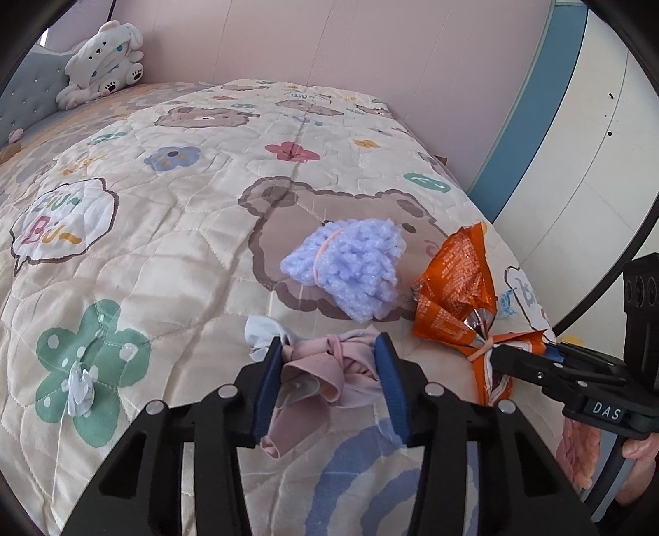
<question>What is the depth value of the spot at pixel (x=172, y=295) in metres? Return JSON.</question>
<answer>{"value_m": 0.137}</answer>
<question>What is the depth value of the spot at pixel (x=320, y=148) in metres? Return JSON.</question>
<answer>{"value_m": 0.390}</answer>
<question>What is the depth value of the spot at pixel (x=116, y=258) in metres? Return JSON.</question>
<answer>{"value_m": 0.141}</answer>
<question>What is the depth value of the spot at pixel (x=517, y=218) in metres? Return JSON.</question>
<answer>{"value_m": 1.010}</answer>
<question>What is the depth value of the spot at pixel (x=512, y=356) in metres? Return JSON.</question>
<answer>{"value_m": 0.128}</answer>
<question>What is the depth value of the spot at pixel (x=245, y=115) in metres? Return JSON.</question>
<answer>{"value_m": 0.465}</answer>
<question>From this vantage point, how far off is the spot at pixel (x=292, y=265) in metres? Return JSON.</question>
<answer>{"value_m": 0.156}</answer>
